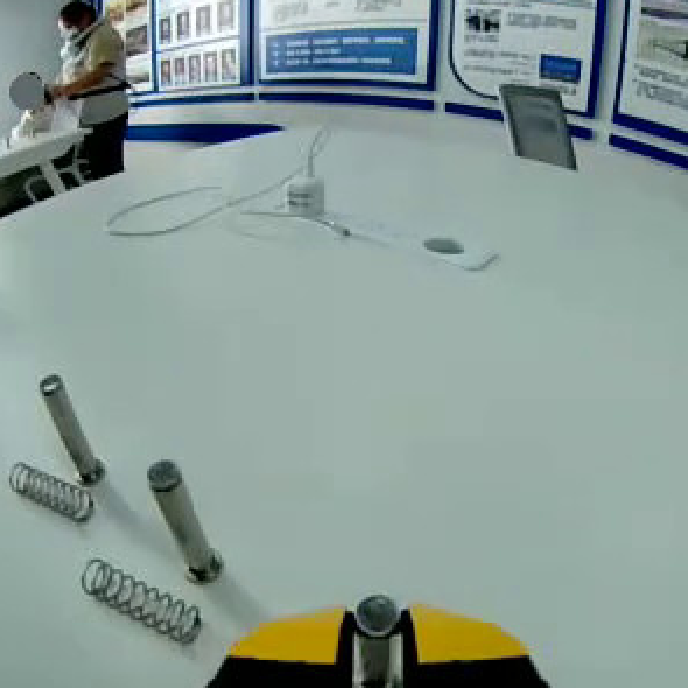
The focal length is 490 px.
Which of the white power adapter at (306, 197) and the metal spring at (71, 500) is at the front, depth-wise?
the metal spring
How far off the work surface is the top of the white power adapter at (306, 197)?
45 millimeters
